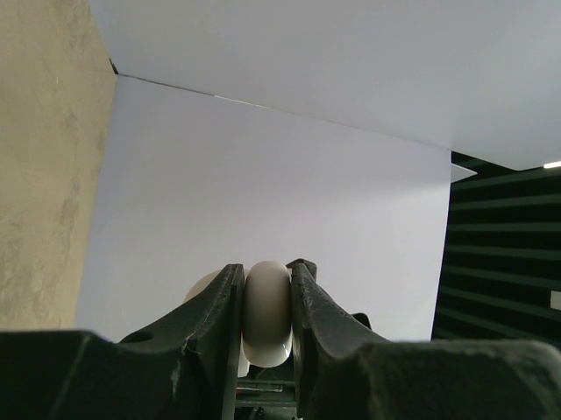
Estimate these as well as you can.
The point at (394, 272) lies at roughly 93.5 cm from the camera.
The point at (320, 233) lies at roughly 86.6 cm from the camera.
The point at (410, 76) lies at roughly 65.0 cm from the camera.
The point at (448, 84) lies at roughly 66.2 cm from the camera.
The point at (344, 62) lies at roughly 62.5 cm from the camera.
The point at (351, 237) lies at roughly 89.5 cm from the camera.
